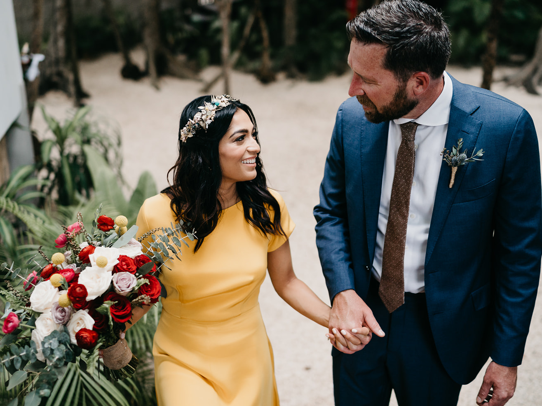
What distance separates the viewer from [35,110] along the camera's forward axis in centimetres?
871

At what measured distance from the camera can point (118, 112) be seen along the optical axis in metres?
8.90

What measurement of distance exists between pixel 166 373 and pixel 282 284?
583 millimetres

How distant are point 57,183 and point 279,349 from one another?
268 centimetres

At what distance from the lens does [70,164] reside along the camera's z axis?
4841 millimetres

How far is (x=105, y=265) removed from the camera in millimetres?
1554

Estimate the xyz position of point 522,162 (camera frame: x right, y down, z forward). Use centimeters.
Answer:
(78, -13, 163)

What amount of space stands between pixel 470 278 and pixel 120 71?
1022 cm

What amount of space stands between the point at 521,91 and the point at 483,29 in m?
2.57

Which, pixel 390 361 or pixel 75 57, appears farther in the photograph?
pixel 75 57

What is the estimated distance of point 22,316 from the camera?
1.55m

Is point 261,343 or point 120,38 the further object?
point 120,38

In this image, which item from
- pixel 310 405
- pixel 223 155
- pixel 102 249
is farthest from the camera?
pixel 310 405

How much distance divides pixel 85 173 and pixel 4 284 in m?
2.20

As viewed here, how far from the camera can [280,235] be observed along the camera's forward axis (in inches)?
82.4

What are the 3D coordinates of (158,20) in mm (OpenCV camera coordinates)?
(-2292, -3714, 10596)

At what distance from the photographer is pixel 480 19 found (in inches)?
438

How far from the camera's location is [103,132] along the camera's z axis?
6306 mm

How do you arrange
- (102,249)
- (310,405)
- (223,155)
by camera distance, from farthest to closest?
(310,405) > (223,155) > (102,249)

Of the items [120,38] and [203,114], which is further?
[120,38]

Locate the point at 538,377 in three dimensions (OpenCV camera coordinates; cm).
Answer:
(171, 112, 340)

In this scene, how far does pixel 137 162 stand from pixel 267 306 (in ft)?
11.7

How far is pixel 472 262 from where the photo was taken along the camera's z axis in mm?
1791
